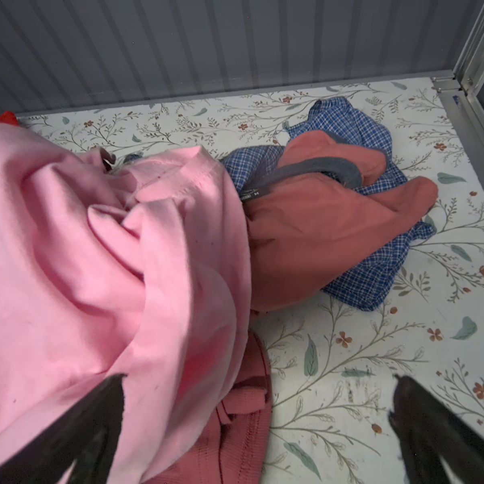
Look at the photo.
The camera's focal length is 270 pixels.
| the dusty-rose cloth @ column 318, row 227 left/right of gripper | Right. |
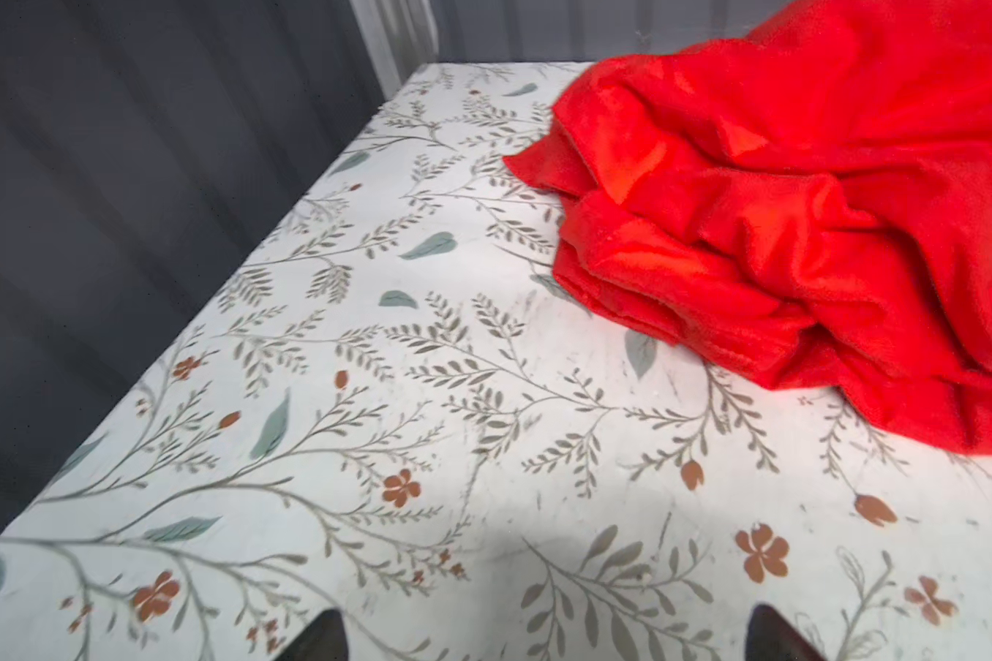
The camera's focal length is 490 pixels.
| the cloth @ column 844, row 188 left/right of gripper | Right. |
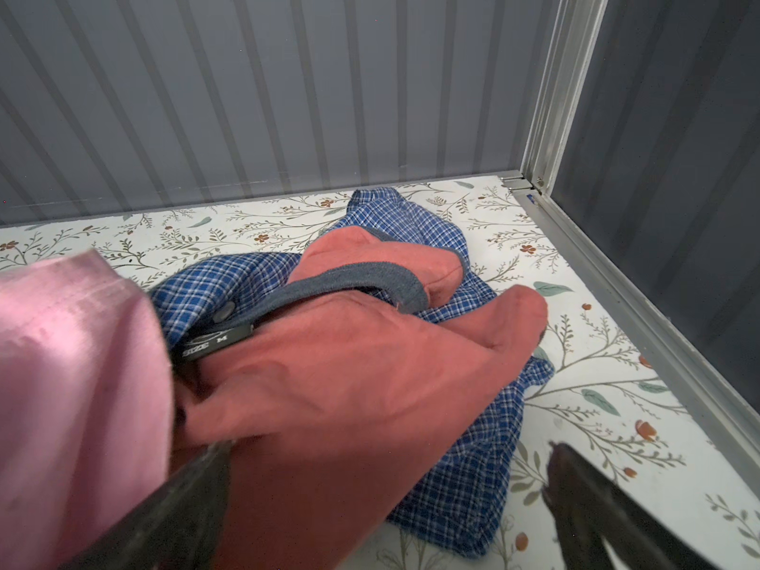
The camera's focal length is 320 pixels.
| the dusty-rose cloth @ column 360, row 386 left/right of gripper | Left. |
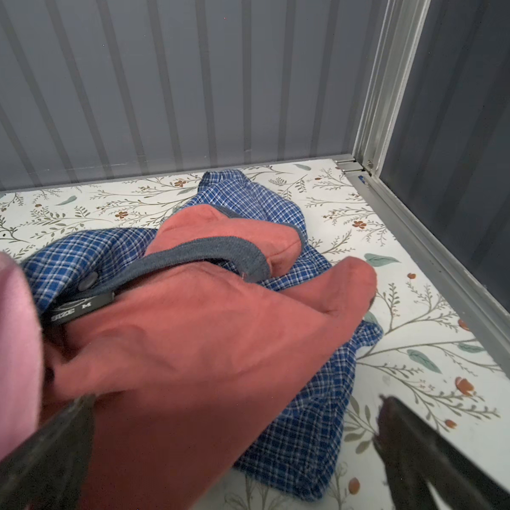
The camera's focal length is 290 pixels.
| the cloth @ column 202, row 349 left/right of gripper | Left. |
